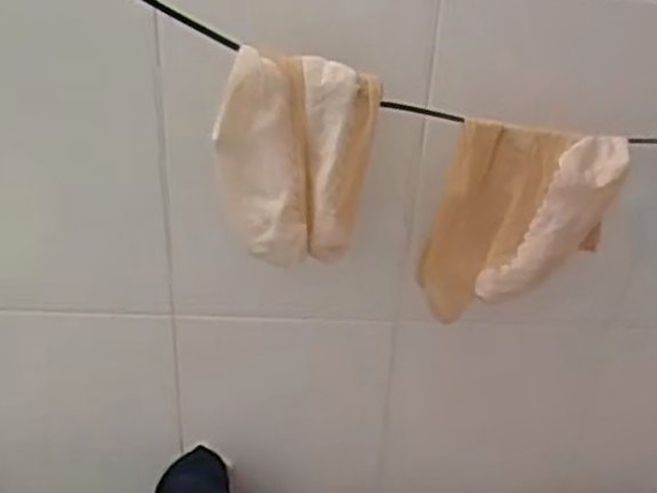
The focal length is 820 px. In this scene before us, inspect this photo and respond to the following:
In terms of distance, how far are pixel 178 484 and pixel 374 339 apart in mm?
225

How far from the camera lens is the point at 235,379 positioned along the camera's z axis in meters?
0.791

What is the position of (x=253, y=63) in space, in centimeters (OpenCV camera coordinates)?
(-4.8, -11.7, 52.7)

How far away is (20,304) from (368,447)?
369mm

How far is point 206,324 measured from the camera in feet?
2.458

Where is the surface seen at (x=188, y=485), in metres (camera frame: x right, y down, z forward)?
(-0.129, 0.219, 0.757)

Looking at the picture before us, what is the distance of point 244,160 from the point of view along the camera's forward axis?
1.822 ft

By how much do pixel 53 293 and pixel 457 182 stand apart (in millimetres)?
446

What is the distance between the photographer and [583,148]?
0.571 metres

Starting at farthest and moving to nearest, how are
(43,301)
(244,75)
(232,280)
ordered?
(43,301)
(232,280)
(244,75)

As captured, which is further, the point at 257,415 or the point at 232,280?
the point at 257,415

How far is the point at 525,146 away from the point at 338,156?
13.3 cm

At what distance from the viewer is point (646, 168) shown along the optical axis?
66.4 cm

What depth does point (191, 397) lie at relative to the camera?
0.791 meters

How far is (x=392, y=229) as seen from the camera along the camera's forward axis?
0.724 meters

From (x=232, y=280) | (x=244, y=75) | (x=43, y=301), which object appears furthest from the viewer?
(x=43, y=301)

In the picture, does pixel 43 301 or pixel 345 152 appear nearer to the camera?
pixel 345 152

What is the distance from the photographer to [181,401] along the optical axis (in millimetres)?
791

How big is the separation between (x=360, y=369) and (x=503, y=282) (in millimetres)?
236

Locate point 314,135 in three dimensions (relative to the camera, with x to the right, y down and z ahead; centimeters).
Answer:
(-0.9, -7.4, 54.6)

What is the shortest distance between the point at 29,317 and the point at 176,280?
17.4cm

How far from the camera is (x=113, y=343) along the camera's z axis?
87.0 centimetres

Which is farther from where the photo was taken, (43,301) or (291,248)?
(43,301)
